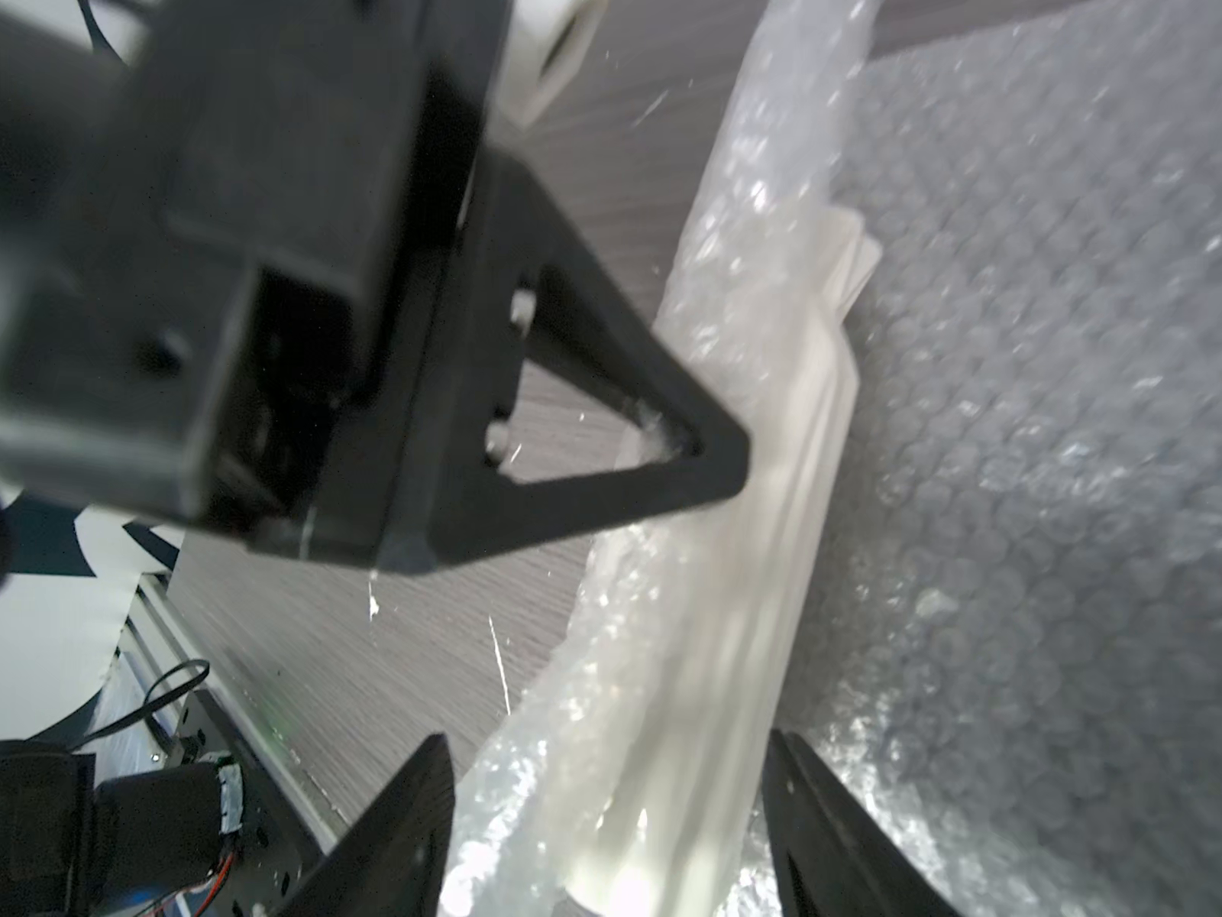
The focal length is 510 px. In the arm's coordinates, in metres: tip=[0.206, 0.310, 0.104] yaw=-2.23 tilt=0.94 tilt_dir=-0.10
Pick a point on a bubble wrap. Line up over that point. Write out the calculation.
Bubble wrap: pixel (1081, 685)
Going straight down, the gripper lands at: (787, 704)
Offset right in the picture ≈ 0.074 m
Offset up in the picture ≈ 0.009 m
Picture right, in the arm's axes = (cos(yaw), sin(yaw)) = (cos(-2.23), sin(-2.23)) = (-0.612, -0.790)
Picture up, in the arm's axes = (-sin(yaw), cos(yaw)) = (0.790, -0.612)
Move = offset right × picture right + offset up × picture up = 0.074 × (-0.612, -0.790) + 0.009 × (0.790, -0.612) = (-0.038, -0.064) m
Target = tip + move = (0.206, 0.310) + (-0.038, -0.064) = (0.168, 0.246) m
Length of the move = √((-0.038)² + (-0.064)²) = 0.074 m
Lined up before the move (within 0.02 m)? 0.074 ≥ 0.02, so no
